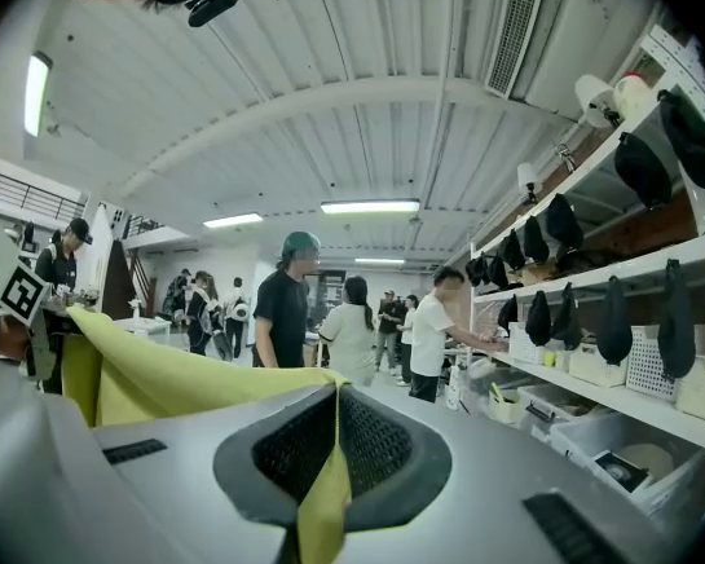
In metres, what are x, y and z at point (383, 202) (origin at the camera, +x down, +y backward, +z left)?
(-0.913, -2.162, -0.359)

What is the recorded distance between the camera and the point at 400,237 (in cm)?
406.3

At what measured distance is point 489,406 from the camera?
3.486 ft

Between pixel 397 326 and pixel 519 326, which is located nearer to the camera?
pixel 519 326

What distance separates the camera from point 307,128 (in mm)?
1566

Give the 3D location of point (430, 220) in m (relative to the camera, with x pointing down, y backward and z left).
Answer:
(-1.038, -3.133, -1.306)

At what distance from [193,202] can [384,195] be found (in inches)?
124.23

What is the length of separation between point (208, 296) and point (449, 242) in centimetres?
442.4

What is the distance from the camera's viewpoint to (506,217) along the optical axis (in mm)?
2102

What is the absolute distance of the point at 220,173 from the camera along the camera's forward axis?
210.6 cm

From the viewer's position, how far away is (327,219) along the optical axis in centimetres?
347.6

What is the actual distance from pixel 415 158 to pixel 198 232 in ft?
16.297

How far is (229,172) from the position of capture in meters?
2.104

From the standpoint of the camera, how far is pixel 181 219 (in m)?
3.243

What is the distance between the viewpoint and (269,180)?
92.81 inches

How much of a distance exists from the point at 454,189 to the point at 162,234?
6689mm

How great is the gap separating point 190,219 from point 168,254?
2.896 metres

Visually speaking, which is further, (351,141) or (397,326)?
(397,326)

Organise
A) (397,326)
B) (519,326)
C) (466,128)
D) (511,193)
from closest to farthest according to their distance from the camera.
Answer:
1. (519,326)
2. (466,128)
3. (511,193)
4. (397,326)

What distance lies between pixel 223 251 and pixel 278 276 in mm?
4904

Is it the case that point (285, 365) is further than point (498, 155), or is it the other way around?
point (498, 155)

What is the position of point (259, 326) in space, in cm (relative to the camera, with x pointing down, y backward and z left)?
(22.9, -92.8, 48.0)

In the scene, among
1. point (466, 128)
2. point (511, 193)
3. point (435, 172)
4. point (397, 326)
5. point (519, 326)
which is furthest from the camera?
point (397, 326)
